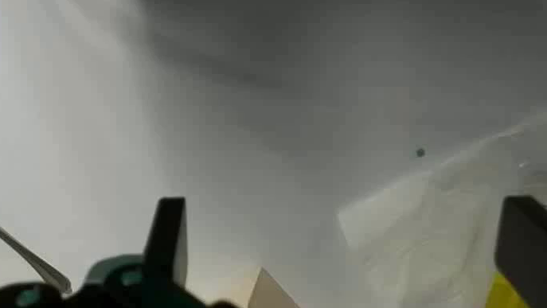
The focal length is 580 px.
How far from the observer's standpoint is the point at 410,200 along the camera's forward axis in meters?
0.43

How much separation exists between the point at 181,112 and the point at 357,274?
0.610ft

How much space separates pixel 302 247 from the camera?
463 millimetres

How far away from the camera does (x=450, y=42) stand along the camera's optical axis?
392 mm

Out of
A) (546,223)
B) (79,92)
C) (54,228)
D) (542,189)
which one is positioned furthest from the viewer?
(54,228)

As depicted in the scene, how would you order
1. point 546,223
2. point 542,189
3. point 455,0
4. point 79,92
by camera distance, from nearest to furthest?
1. point 546,223
2. point 455,0
3. point 542,189
4. point 79,92

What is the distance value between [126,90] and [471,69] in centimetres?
24.8

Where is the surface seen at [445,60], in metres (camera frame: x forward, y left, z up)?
(0.397, -0.114, 0.063)

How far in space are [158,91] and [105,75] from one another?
0.04 metres

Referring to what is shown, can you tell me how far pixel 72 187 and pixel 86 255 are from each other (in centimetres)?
6.5

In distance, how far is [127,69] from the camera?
1.430 feet

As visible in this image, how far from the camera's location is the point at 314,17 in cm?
40.1

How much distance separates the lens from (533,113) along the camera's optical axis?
399mm

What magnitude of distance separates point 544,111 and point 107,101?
311mm

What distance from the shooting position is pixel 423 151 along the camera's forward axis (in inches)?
16.57

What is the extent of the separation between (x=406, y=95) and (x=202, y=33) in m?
0.15

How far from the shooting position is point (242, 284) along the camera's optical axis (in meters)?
0.47

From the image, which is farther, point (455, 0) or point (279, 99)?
point (279, 99)

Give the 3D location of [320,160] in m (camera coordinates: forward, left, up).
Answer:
(0.436, -0.034, -0.005)

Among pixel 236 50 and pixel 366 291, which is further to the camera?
pixel 366 291

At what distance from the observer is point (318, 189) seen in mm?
444

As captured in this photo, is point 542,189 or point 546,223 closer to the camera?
point 546,223

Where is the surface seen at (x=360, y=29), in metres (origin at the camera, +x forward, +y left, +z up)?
(0.399, -0.058, 0.085)
